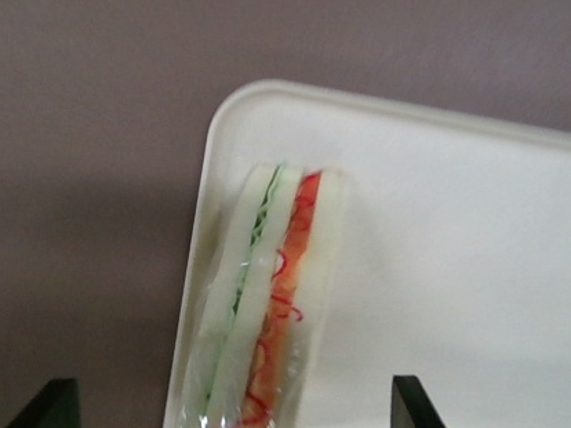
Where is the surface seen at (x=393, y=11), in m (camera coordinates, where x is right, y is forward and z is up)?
(0.055, 0.265, 0.102)

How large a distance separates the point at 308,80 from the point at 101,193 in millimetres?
129

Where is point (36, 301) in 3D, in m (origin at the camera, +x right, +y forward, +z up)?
(-0.142, 0.312, -0.050)

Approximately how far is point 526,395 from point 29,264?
284 mm

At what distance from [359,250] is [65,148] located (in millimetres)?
169

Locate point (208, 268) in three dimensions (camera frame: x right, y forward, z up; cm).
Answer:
(-4.1, 29.3, -2.9)

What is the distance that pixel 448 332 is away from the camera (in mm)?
284

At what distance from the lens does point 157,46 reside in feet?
0.927

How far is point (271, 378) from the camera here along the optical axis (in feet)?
0.853

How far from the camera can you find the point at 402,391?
140 millimetres

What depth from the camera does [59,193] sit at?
0.988 feet

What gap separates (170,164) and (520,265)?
193 mm

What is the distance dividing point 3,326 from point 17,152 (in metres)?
0.101

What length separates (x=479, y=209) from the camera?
0.894ft

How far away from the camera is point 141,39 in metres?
0.283

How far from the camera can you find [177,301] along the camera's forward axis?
0.992 feet

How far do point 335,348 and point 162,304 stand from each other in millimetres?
100

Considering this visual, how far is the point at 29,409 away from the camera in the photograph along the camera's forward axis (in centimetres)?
12.8
